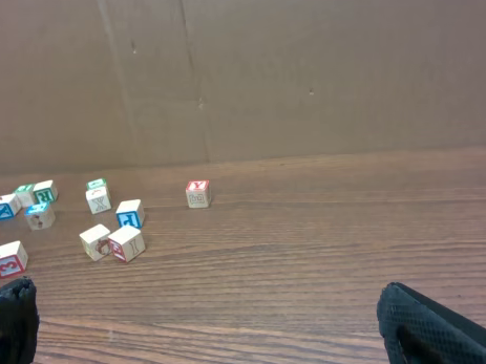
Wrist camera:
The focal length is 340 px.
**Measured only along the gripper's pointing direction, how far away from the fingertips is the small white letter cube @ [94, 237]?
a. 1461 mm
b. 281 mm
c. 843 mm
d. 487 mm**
b. 281 mm

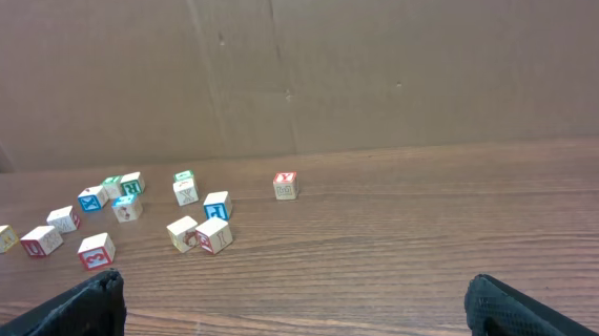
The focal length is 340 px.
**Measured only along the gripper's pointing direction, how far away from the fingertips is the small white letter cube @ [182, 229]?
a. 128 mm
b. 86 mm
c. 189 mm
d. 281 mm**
d. 281 mm

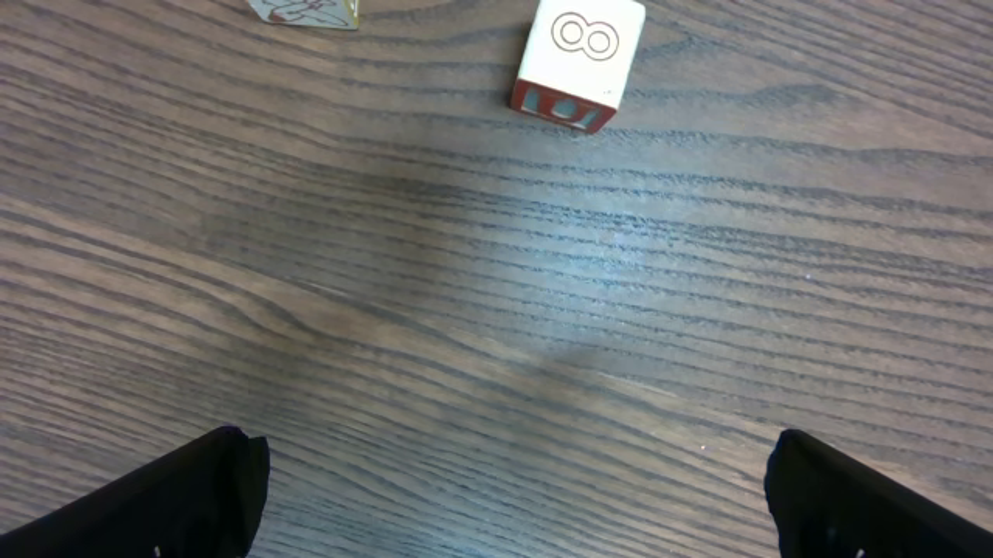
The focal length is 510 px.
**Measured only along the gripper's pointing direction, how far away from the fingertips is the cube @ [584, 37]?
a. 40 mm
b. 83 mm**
b. 83 mm

